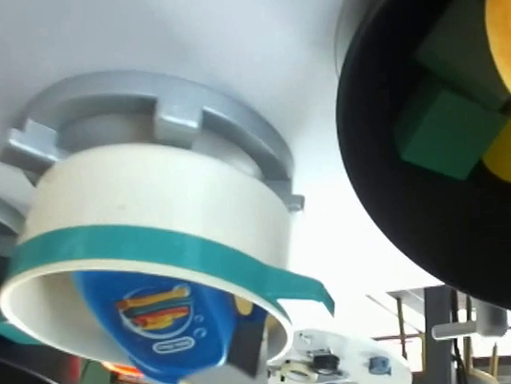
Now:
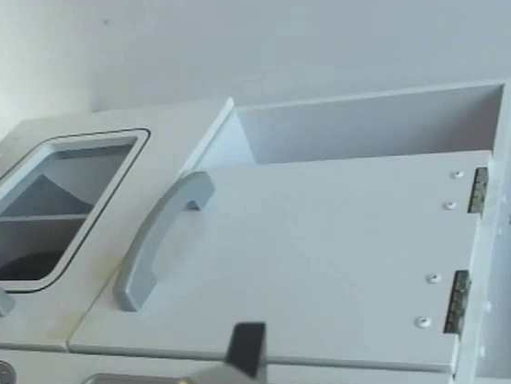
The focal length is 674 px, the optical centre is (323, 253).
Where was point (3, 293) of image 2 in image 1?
out of view
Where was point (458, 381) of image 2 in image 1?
out of view
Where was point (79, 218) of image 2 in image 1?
out of view
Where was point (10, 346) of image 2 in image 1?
out of view
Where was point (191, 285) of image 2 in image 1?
out of view
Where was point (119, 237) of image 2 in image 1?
out of view
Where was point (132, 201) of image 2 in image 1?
out of view
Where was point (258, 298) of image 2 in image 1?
out of view
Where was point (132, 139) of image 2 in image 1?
out of view
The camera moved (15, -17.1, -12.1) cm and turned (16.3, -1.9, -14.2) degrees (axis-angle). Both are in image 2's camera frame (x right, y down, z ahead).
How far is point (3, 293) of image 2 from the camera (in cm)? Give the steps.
Same point in image 1: out of view, so can't triangulate
Depth by eye: about 45.9 cm
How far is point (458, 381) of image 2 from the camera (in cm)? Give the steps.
Same point in image 1: out of view, so can't triangulate
Depth by eye: about 33.1 cm
